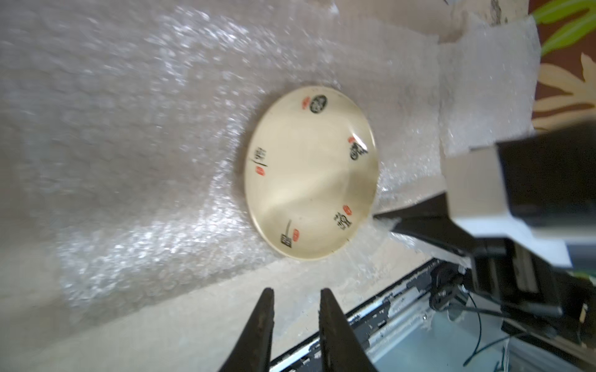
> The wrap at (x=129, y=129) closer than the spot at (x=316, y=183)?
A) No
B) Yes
B) Yes
